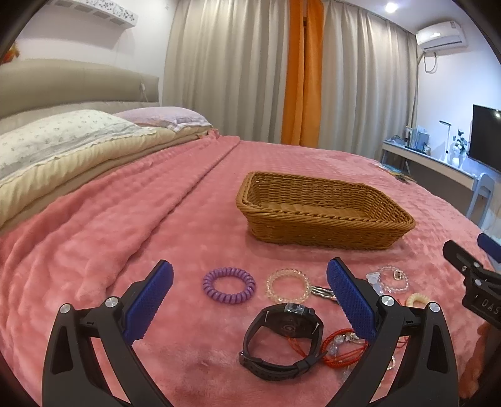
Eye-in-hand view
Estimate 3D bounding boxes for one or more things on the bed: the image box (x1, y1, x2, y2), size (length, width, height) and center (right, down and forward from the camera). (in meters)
1. black smartwatch: [239, 303, 326, 381]; [0.061, 0.060, 0.030]; [0.026, 0.108, 0.115] m

